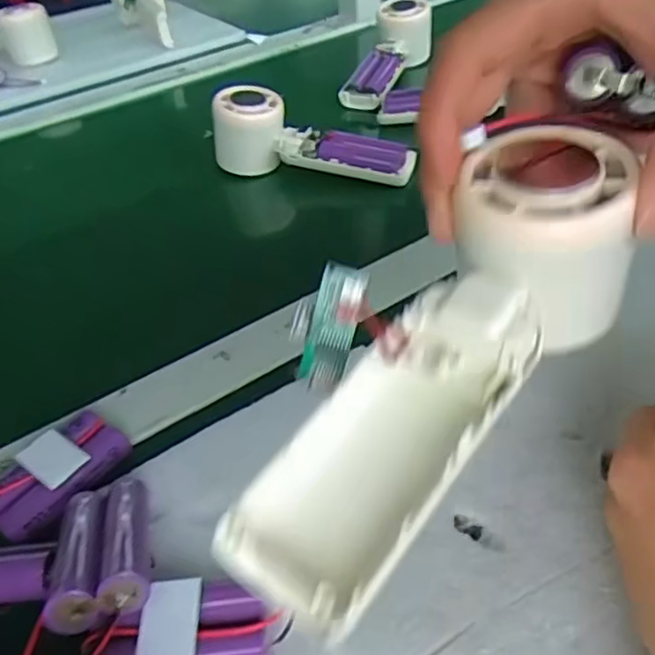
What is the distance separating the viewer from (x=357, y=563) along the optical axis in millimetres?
161

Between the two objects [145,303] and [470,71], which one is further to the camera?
[145,303]

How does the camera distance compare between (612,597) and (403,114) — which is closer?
(612,597)

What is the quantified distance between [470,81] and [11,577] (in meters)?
0.244

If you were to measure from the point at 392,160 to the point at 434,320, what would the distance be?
330 mm

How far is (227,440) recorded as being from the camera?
0.309 meters

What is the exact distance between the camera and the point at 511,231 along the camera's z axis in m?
0.182

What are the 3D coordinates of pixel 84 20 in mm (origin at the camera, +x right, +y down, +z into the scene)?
(-314, -396, 829)

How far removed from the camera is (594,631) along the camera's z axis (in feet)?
0.775

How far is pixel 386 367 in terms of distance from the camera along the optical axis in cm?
19.0

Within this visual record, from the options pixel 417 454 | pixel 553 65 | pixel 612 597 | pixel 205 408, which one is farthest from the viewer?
pixel 205 408

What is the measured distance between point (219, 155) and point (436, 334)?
1.250ft

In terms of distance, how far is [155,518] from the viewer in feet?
0.925

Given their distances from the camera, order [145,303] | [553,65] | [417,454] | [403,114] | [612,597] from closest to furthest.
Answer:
[417,454]
[553,65]
[612,597]
[403,114]
[145,303]

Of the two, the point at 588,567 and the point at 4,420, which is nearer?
the point at 588,567

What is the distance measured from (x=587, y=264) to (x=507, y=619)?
140mm

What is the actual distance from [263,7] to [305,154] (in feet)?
2.274

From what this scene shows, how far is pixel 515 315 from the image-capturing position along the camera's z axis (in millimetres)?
186

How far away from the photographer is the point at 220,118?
1.663ft

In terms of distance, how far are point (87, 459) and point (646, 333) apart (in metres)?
0.284

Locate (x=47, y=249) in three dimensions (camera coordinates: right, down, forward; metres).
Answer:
(-0.270, -0.075, 0.620)

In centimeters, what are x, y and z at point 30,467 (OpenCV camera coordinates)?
(-13.6, 6.4, 29.5)

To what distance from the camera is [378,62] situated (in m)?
0.636
